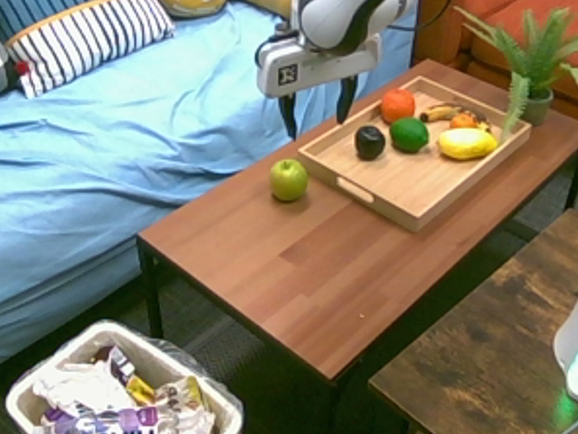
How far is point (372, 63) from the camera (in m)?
1.203
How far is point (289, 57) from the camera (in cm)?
111.9
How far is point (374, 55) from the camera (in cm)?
119.4
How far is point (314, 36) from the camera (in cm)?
97.0
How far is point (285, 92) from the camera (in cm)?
115.4
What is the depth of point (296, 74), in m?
1.145
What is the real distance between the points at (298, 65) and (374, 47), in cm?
12.8
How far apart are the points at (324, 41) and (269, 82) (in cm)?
18.1
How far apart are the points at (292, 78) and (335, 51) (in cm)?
17.9
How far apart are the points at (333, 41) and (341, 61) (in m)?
0.211
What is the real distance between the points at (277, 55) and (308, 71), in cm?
6.5
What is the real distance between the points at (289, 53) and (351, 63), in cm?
11.6
